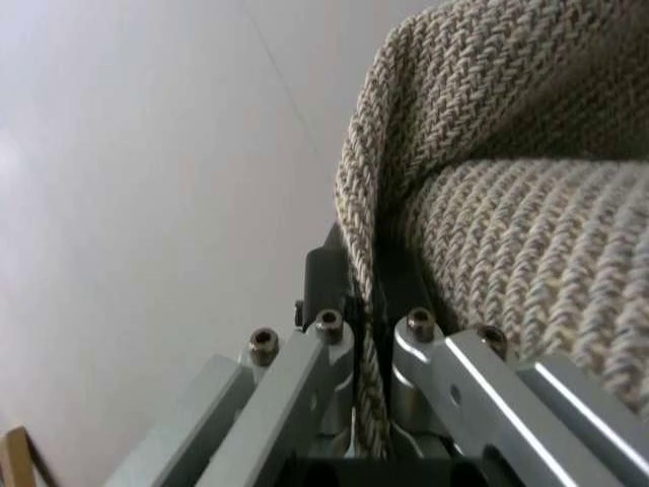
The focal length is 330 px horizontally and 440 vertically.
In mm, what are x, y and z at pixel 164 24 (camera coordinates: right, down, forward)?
(-365, -384, 753)

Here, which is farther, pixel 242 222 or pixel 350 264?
pixel 242 222

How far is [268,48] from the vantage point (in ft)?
2.165

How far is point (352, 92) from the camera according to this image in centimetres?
60.5

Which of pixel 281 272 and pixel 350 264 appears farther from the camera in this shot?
pixel 281 272

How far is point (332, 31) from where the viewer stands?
0.590m

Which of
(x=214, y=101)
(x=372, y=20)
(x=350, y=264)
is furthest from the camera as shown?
(x=214, y=101)

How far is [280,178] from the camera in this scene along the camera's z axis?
739 mm

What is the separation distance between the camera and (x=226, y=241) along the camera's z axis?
2.904ft

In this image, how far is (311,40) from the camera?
24.11 inches

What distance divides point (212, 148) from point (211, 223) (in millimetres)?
161

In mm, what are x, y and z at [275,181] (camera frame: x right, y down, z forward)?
(-107, -111, 748)

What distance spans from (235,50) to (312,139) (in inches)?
8.78

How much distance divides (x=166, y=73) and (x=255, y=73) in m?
0.267

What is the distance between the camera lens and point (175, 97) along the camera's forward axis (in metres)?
0.816

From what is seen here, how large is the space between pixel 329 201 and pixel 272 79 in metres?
0.221

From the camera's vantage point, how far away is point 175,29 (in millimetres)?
751
